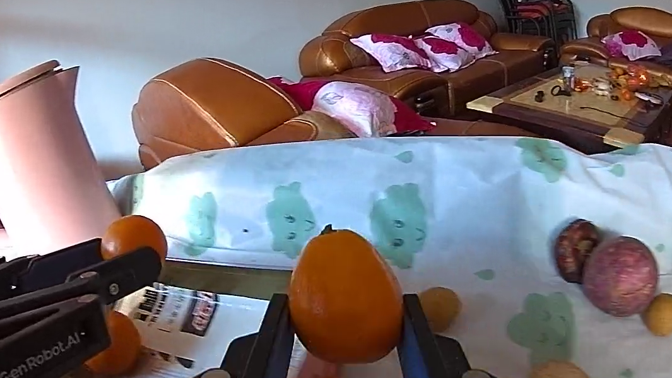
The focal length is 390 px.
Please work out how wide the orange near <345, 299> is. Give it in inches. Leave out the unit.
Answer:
1.2
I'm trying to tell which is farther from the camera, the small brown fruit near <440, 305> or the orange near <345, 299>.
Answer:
small brown fruit
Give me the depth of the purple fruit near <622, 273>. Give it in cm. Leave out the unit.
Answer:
17.3
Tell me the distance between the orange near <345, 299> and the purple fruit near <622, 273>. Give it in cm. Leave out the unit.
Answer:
17.2
